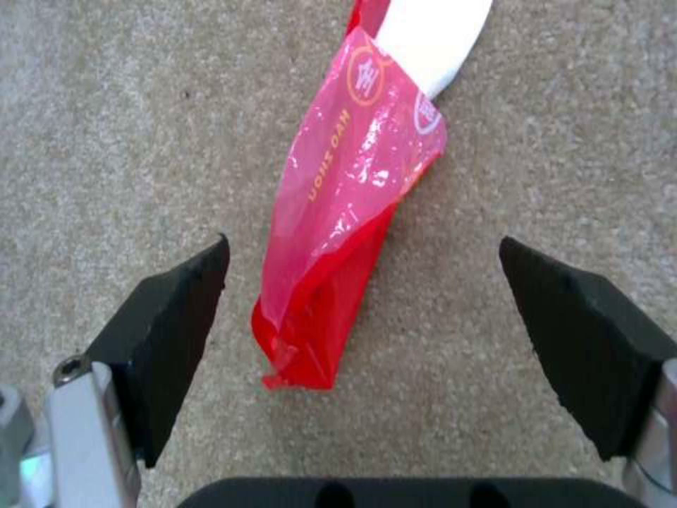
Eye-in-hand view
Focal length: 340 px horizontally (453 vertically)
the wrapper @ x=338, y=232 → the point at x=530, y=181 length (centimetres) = 9
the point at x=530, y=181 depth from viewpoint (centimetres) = 16
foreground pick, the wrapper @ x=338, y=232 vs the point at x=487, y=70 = wrapper @ x=338, y=232
